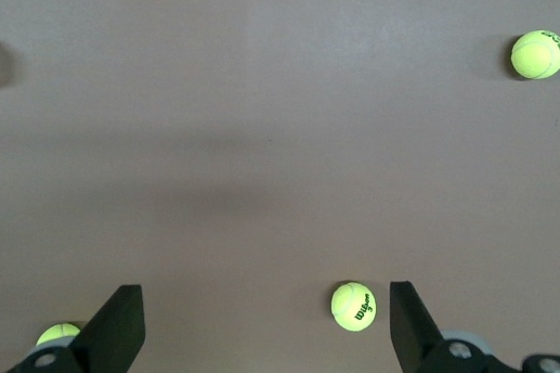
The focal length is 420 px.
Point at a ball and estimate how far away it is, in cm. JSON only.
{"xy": [538, 53], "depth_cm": 56.4}
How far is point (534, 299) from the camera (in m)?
0.67
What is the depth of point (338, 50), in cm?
61.4
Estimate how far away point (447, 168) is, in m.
0.64
